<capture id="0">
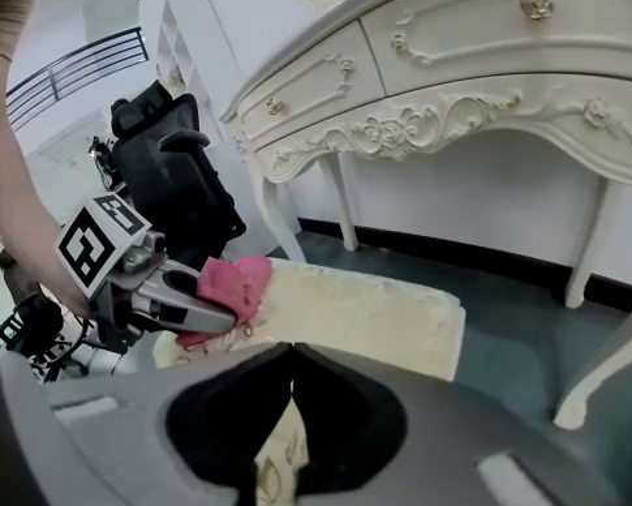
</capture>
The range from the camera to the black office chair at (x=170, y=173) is 0.723 m.
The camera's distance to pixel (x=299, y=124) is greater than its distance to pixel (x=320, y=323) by 0.148 m.
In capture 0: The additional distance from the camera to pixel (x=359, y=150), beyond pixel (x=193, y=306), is 0.140 m.
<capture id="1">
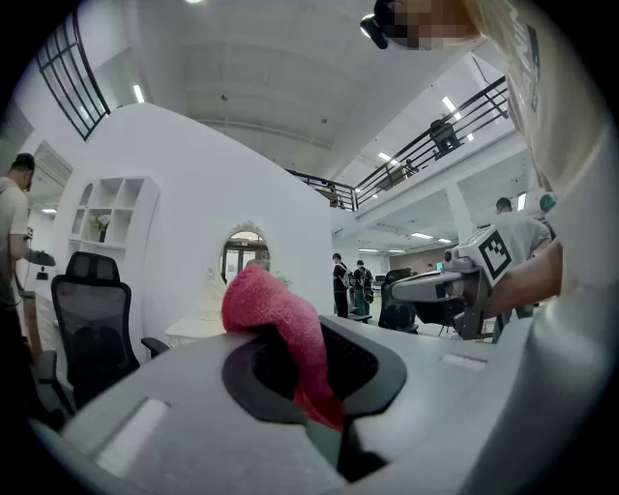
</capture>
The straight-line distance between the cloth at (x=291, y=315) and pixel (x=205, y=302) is 1.422 m.
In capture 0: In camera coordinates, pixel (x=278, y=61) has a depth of 0.262 m.
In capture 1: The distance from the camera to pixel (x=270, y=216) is 1.499 m.
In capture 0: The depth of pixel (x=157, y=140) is 0.675 m.
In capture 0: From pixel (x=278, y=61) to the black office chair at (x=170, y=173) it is 0.764 m.
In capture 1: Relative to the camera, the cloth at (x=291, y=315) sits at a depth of 0.072 m.
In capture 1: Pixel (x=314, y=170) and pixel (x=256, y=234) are 5.383 m apart.
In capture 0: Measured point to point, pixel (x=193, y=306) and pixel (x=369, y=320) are 0.168 m apart.
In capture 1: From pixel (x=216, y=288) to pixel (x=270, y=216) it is 0.884 m.
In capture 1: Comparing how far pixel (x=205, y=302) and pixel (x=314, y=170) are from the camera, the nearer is pixel (x=205, y=302).
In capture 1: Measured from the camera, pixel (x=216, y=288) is 1.136 m away.
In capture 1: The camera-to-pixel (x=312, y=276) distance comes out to 1.570 m.
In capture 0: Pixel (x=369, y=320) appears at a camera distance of 0.178 m.
